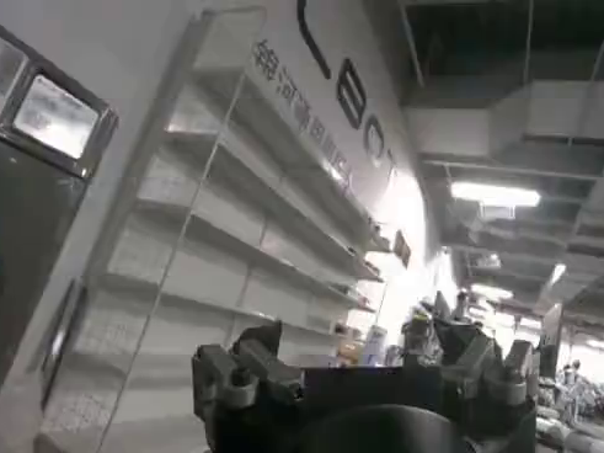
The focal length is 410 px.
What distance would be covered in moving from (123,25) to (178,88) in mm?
278

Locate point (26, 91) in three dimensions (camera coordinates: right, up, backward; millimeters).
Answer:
(-364, 179, -581)

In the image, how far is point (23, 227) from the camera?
1.973 ft

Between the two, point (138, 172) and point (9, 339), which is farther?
point (138, 172)

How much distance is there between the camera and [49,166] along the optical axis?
24.46 inches

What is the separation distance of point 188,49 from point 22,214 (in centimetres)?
137.4

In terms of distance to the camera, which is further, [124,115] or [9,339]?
[124,115]

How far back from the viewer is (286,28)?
2.344 meters

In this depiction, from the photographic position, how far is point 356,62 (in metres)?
3.129

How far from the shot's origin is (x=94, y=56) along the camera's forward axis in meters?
1.475

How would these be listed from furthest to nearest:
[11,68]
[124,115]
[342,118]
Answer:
1. [342,118]
2. [124,115]
3. [11,68]

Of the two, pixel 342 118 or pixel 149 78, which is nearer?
pixel 149 78

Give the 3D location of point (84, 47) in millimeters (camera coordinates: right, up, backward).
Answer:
(-724, 598, -1445)

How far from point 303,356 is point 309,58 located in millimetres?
2119

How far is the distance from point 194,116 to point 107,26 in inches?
17.26

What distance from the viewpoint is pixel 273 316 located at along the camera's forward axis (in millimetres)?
2658

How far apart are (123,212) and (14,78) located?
1082mm

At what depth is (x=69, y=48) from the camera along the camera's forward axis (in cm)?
140.6

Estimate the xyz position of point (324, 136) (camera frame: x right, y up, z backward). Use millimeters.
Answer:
(161, 627, -2854)

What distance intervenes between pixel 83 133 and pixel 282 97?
186.1cm

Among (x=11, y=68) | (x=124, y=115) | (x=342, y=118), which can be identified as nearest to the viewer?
(x=11, y=68)

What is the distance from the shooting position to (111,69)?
153.0 centimetres

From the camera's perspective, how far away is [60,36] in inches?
54.36
